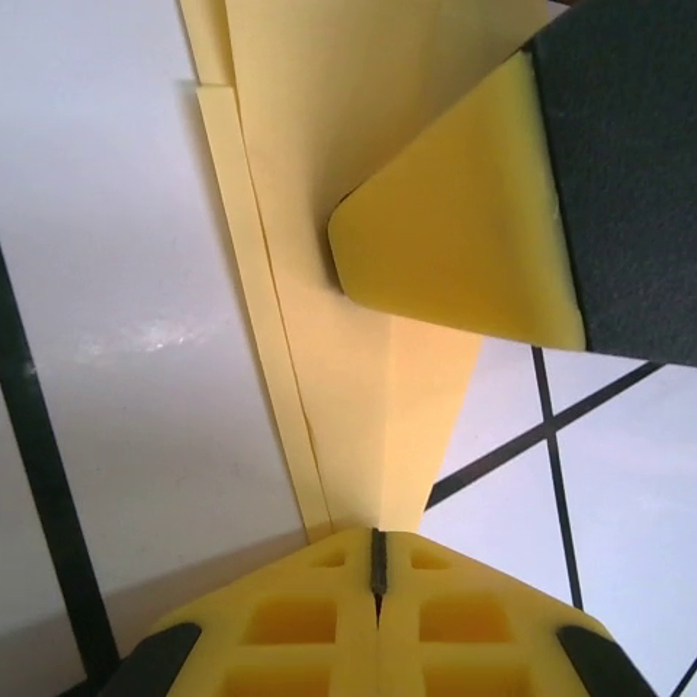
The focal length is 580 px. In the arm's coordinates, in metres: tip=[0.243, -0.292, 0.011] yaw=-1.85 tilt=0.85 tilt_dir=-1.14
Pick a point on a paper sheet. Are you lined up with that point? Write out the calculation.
Paper sheet: at (346, 102)
Where the gripper would land if lowered straight down: (360, 554)
Offset right in the image: about -0.004 m
Offset up in the image: about 0.077 m
Image right, in the arm's axes = (cos(yaw), sin(yaw)) = (cos(-1.85), sin(-1.85)) = (-0.276, -0.961)
Image up, in the arm's axes = (-sin(yaw), cos(yaw)) = (0.961, -0.276)
Move = offset right * image right + offset up * image up = -0.004 * (-0.276, -0.961) + 0.077 * (0.961, -0.276) = (0.075, -0.017) m
Target = tip + move = (0.243, -0.292) + (0.075, -0.017) = (0.318, -0.309) m
Length of the move = sqrt(0.075^2 + (-0.017)^2) = 0.077 m
Lined up (within 0.02 m)? 0.077 >= 0.02, so no
